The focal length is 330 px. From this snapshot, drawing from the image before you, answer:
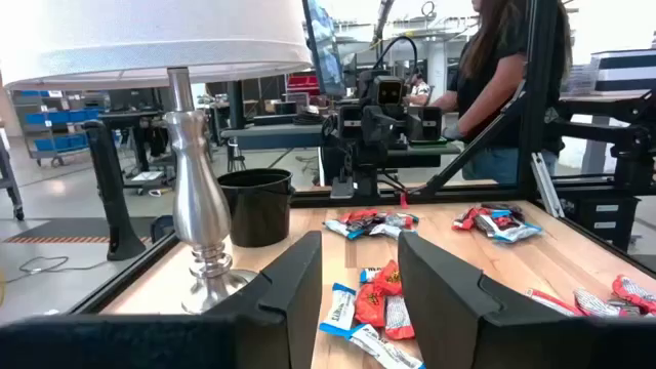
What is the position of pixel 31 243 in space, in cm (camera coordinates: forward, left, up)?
(289.0, 263.7, -48.9)

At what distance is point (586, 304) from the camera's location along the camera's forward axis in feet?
1.171

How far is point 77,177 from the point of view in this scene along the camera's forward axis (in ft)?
16.235

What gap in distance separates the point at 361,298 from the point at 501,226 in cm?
35.0

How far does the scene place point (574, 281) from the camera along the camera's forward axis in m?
0.435

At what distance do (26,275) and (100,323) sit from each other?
10.581 feet

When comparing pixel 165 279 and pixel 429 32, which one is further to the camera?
pixel 429 32

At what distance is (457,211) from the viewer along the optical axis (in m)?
0.701

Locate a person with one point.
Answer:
[503,83]

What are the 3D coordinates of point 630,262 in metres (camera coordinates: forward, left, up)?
(0.474, -0.432, -0.108)

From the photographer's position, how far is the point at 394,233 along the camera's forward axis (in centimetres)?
59.4

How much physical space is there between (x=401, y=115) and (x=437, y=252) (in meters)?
0.537

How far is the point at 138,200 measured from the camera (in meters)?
3.843

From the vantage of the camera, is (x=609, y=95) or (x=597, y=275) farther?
(x=609, y=95)

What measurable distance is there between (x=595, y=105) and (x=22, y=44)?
96.1 centimetres

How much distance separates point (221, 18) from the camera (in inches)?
8.73

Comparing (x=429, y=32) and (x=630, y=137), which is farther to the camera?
(x=429, y=32)

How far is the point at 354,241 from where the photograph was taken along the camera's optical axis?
59.2 centimetres
